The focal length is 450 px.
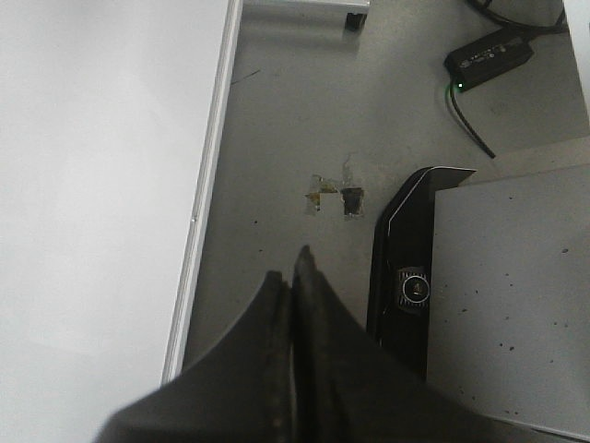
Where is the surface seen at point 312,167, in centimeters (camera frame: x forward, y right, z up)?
(107.4, 4.1, 8.0)

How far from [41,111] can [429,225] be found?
2.462ft

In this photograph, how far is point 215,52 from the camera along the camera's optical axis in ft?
1.36

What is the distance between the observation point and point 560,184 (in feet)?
1.80

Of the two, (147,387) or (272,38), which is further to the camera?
(272,38)

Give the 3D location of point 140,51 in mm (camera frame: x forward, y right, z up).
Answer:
(348, -119, 114)

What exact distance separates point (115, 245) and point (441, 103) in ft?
3.11

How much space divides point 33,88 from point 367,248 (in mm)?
837

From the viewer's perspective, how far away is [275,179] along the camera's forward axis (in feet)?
3.50

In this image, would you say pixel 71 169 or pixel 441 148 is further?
pixel 441 148

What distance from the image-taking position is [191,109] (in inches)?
15.35

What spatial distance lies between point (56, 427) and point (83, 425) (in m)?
0.02

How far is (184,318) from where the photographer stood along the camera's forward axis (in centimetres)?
37.5

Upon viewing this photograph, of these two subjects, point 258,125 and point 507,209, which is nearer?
point 507,209

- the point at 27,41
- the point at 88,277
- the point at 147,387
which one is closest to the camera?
the point at 27,41

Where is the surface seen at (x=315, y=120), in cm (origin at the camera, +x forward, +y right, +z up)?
(109.9, 4.8, 19.6)

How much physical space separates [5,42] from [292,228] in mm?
807

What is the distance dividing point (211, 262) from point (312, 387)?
96.5 centimetres

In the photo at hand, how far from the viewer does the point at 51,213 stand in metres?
0.29

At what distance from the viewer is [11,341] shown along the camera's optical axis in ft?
0.89

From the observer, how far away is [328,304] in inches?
3.97

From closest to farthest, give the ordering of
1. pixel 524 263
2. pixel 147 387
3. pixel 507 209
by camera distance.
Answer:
1. pixel 147 387
2. pixel 524 263
3. pixel 507 209

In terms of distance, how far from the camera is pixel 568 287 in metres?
0.50
